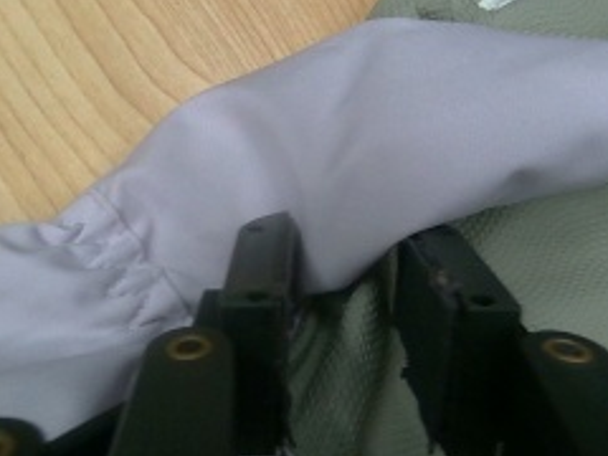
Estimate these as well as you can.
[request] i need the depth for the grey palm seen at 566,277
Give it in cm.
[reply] 11.4
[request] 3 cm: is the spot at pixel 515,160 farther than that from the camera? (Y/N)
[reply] Y
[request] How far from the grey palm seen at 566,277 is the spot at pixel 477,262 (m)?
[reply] 0.042
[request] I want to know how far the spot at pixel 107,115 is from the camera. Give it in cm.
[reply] 13.7
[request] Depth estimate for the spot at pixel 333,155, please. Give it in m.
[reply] 0.092
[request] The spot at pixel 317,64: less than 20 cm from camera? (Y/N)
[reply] Y
